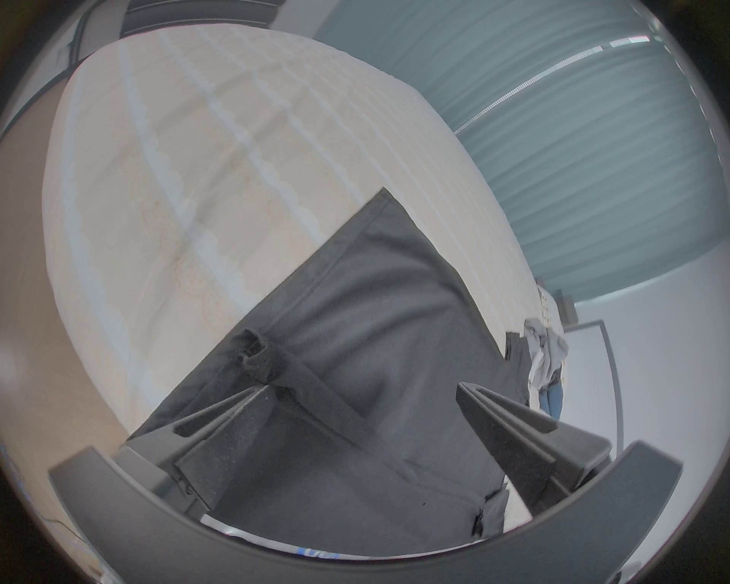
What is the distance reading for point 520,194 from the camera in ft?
3.647

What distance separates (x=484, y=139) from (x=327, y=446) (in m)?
1.729

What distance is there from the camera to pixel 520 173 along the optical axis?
103.3cm

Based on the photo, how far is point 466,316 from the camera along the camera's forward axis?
0.247 meters

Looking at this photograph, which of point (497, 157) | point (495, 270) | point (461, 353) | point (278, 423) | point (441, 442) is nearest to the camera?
point (278, 423)

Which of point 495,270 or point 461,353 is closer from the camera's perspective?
point 461,353

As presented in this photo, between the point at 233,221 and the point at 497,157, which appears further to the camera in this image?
the point at 497,157

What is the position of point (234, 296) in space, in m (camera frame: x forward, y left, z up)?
(0.107, 0.079, -0.003)

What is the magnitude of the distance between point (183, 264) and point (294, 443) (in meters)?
0.124

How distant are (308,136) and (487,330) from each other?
1.224 ft

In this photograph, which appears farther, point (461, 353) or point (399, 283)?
point (461, 353)

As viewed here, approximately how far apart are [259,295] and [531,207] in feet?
5.799

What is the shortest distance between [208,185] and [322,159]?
0.394 feet

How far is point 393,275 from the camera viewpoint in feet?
0.576

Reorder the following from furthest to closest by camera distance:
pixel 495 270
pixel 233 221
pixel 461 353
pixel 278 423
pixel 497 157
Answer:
pixel 497 157 > pixel 495 270 > pixel 461 353 > pixel 233 221 > pixel 278 423

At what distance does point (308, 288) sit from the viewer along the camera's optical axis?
132 mm

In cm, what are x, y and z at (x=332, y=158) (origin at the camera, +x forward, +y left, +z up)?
(19.2, 3.4, 14.8)

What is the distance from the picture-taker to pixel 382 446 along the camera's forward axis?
0.403ft

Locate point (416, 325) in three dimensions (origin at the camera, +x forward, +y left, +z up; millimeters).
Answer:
(180, -49, -31)

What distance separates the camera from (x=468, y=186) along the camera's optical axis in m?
0.524

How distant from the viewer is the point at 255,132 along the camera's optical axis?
0.139 meters

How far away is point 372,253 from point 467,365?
0.187m

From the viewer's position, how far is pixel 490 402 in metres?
0.067
